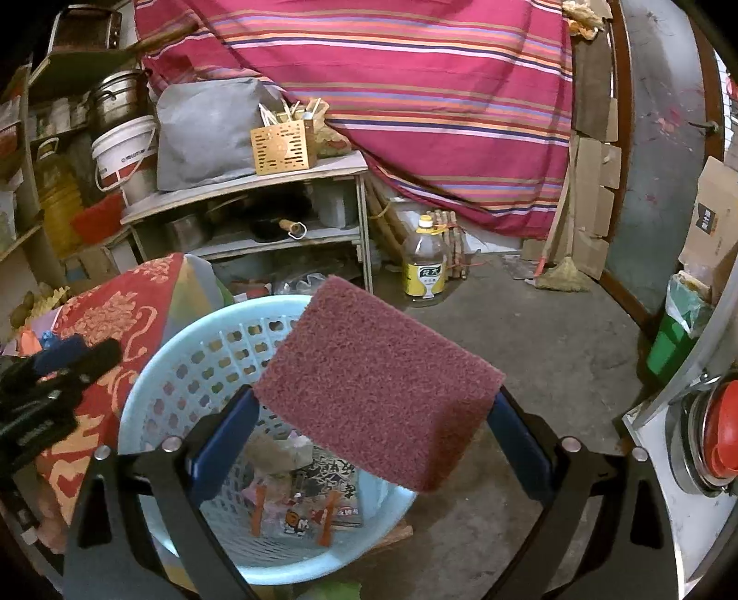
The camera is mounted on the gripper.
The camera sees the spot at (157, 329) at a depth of 27.5 cm.
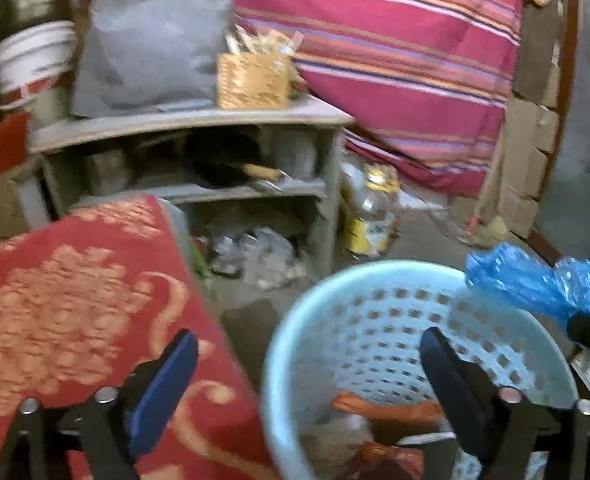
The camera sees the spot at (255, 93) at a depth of 61.6 cm.
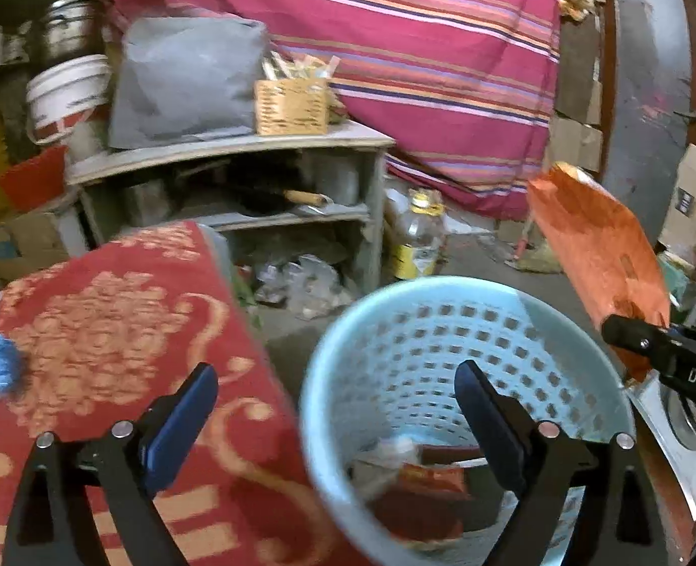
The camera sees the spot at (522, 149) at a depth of 113.8 cm.
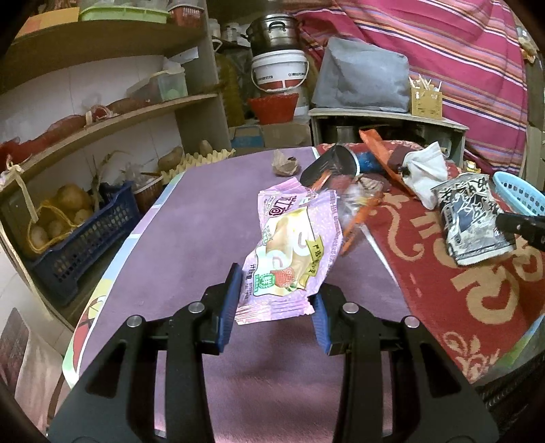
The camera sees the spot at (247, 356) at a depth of 13.5 cm.
